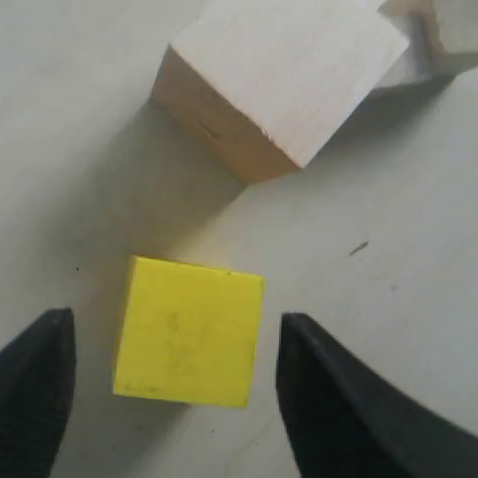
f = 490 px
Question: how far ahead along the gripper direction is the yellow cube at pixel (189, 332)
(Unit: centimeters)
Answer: 7.9 cm.

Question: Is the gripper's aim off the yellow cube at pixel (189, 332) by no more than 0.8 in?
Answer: No.

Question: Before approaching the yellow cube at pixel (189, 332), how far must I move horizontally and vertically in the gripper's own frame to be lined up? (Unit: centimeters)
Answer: 0.4 cm to the right, 4.8 cm down.

